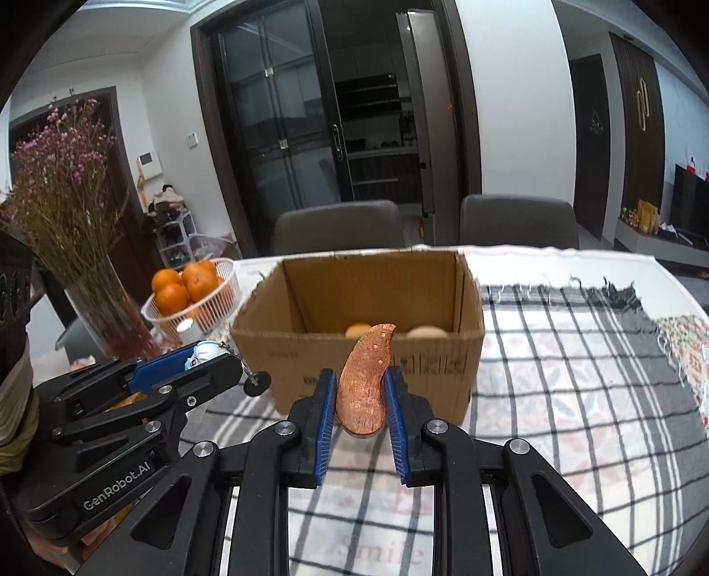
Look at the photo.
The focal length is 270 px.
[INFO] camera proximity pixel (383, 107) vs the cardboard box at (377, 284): cardboard box at (377, 284)
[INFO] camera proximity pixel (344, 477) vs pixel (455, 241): pixel (344, 477)
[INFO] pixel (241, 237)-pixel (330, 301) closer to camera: pixel (330, 301)
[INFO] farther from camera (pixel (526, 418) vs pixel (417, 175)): pixel (417, 175)
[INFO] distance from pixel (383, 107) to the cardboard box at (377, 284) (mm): 3482
